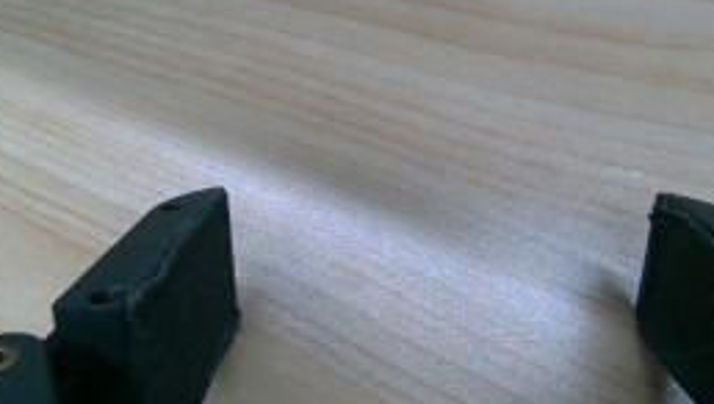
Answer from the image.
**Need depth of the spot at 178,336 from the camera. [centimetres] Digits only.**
7.4

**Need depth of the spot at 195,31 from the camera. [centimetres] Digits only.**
13.8

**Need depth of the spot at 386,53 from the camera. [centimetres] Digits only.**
13.2

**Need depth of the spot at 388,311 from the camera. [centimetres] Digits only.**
10.4

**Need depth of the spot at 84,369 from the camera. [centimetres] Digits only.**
6.5

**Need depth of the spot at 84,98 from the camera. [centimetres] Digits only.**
13.0

